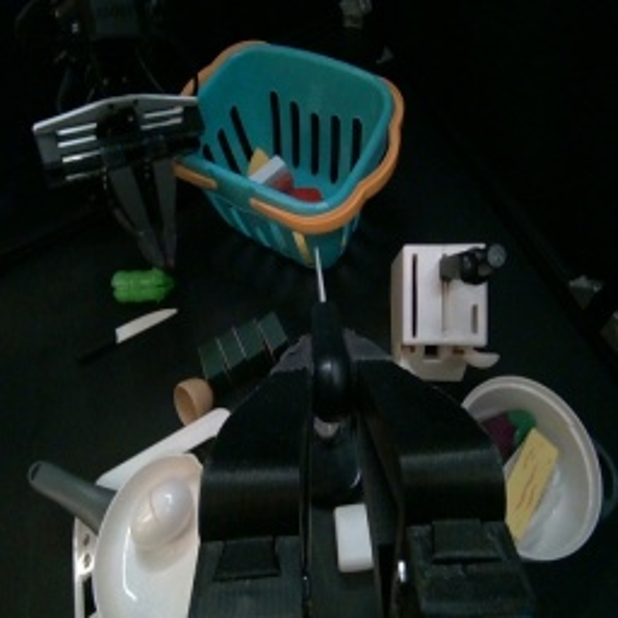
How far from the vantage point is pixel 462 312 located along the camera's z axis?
0.35 meters

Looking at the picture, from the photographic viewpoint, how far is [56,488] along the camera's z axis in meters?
0.35

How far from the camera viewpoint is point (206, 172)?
15.42 inches
